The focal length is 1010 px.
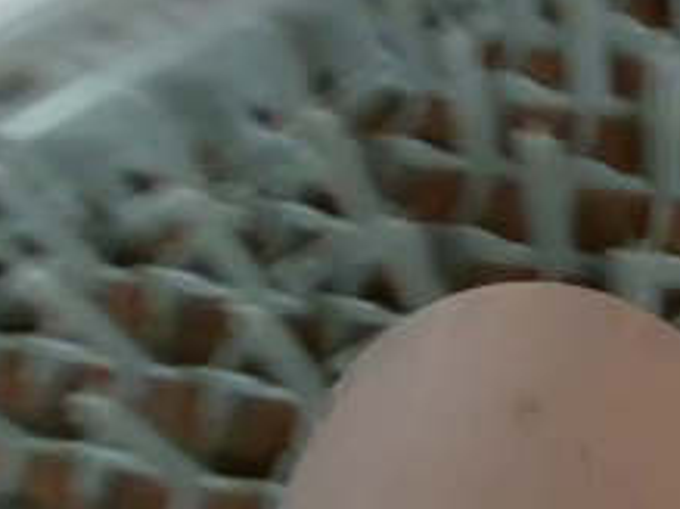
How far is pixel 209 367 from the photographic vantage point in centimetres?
40.0

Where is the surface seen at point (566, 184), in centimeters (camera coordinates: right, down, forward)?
(9.0, -2.8, 39.0)

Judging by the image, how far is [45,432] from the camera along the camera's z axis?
408 millimetres

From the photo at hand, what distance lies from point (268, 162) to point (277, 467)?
0.435 ft

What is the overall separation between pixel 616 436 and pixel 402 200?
1.056ft

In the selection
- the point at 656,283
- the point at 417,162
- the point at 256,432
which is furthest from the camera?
the point at 417,162

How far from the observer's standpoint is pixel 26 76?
41.7 cm

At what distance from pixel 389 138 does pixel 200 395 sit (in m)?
0.13

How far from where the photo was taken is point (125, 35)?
0.42 m

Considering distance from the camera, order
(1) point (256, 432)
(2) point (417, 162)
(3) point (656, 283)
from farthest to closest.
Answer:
(2) point (417, 162) > (1) point (256, 432) > (3) point (656, 283)

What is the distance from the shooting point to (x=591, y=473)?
0.09m

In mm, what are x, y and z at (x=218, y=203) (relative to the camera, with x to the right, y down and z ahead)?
(-48, -21, 433)

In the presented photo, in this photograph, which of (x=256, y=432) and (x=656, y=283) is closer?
(x=656, y=283)

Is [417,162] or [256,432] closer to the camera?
[256,432]

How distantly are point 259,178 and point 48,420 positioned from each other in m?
0.13

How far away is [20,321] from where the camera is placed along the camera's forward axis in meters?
0.43

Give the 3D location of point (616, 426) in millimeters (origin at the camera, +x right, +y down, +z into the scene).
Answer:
(27, 17, 95)

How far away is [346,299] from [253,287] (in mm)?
39

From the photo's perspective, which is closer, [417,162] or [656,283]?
[656,283]

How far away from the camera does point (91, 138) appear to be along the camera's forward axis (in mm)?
434

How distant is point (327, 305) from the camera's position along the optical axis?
1.294 feet

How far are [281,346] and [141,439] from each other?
0.246 feet

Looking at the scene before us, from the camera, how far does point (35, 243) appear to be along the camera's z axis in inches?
17.53
